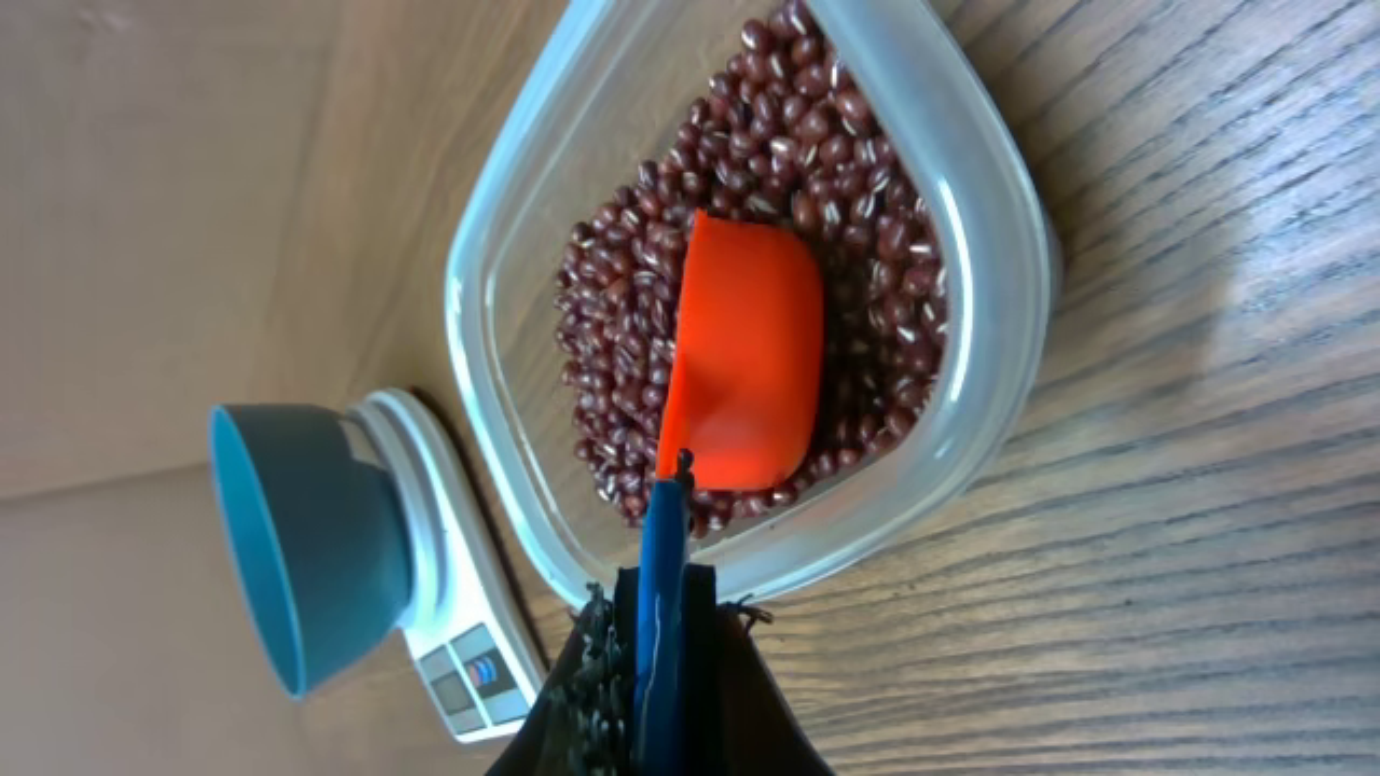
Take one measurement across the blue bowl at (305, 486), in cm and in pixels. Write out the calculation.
Physical span: about 13.9 cm
Edges: (278, 406), (355, 660)
Span in the image = sqrt((355 - 278)^2 + (660 - 406)^2) = 265 px
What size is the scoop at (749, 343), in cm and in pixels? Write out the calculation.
Physical span: about 5.5 cm
Edges: (728, 487), (767, 227)
Span in the image = sqrt((767 - 728)^2 + (487 - 227)^2) = 263 px
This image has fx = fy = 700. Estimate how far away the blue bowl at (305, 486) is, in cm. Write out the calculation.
Distance from the camera = focal length * physical span / span in the image = 700 * 13.9 / 265 = 36.7 cm
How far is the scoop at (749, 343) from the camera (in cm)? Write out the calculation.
Distance from the camera = focal length * physical span / span in the image = 700 * 5.5 / 263 = 14.6 cm
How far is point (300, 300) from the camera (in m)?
0.605
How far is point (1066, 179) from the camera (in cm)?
14.8
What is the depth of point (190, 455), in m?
0.988
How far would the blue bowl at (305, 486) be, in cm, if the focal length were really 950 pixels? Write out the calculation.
Distance from the camera = focal length * physical span / span in the image = 950 * 13.9 / 265 = 49.8 cm
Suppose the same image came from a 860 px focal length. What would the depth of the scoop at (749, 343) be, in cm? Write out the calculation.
Distance from the camera = focal length * physical span / span in the image = 860 * 5.5 / 263 = 18.0 cm
